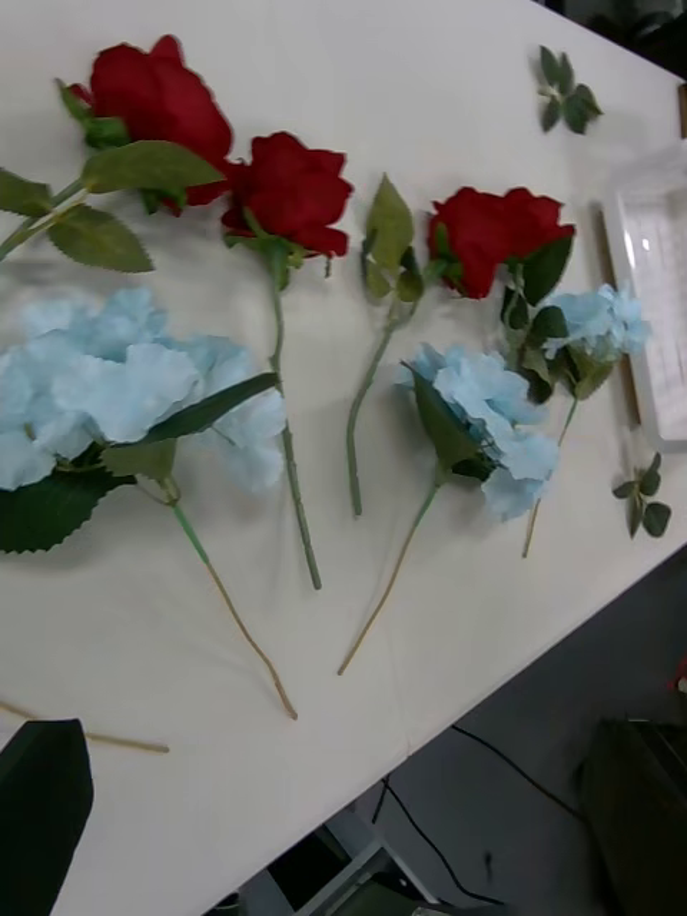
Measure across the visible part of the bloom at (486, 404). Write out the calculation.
Physical span ~ 14.8 cm
Edges: (455, 347), (538, 497)
Span in the image = sqrt((538 - 455)**2 + (497 - 347)**2) = 171 px
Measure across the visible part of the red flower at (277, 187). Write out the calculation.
Physical span ~ 7.5 cm
Edges: (237, 179), (346, 203)
Span in the image = sqrt((346 - 237)**2 + (203 - 179)**2) = 112 px
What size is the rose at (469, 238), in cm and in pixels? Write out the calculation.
Physical span ~ 9.1 cm
Edges: (469, 188), (469, 296)
Span in the image = 296 - 188 = 108 px
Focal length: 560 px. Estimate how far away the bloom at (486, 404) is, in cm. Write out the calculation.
Depth = focal length * physical span / span in the image = 560 * 14.8 / 171 = 48.5 cm
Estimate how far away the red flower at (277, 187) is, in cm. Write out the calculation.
Depth = focal length * physical span / span in the image = 560 * 7.5 / 112 = 37.5 cm
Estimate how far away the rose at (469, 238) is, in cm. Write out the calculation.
Depth = focal length * physical span / span in the image = 560 * 9.1 / 108 = 47.2 cm
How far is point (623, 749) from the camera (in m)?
0.09
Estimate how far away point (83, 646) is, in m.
0.33
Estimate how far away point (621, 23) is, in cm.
198.8
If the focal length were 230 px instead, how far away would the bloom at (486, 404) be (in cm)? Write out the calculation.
Depth = focal length * physical span / span in the image = 230 * 14.8 / 171 = 19.9 cm
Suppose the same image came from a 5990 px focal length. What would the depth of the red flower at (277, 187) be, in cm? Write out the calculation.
Depth = focal length * physical span / span in the image = 5990 * 7.5 / 112 = 401.1 cm
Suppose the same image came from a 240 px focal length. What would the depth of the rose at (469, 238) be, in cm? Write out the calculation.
Depth = focal length * physical span / span in the image = 240 * 9.1 / 108 = 20.2 cm
